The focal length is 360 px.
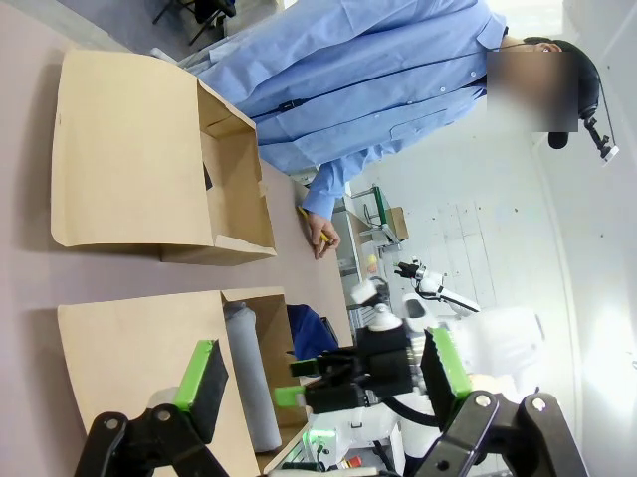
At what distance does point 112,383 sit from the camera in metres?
0.26

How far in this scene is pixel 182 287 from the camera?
1.517ft

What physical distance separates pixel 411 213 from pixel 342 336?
2.92m

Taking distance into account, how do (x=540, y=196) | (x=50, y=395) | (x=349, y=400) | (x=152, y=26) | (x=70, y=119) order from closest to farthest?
(x=50, y=395)
(x=70, y=119)
(x=349, y=400)
(x=152, y=26)
(x=540, y=196)

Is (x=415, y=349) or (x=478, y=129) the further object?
(x=478, y=129)

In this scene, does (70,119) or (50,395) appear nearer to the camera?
(50,395)

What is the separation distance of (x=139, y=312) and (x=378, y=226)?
7.332 ft

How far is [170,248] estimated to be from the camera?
423 mm

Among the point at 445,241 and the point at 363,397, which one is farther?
the point at 445,241

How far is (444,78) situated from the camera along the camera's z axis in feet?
2.15

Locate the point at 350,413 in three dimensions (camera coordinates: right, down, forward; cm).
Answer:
(10.1, 52.7, 103.1)

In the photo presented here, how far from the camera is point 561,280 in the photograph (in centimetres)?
315.8

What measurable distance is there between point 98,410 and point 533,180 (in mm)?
4130

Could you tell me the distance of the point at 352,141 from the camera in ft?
2.64

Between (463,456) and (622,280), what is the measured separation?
332.4cm

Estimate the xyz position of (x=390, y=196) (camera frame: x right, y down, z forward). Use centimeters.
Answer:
(79.8, -52.4, 390.5)

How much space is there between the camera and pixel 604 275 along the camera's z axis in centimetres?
250.1

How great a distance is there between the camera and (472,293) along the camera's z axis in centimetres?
347.7

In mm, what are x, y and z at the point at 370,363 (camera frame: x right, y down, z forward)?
(62, 141, 406)

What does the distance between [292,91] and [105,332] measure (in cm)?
58.0

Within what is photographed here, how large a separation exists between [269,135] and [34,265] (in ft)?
2.00

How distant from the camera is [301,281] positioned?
0.88 meters

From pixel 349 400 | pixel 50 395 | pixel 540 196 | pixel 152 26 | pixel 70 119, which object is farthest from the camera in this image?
pixel 540 196
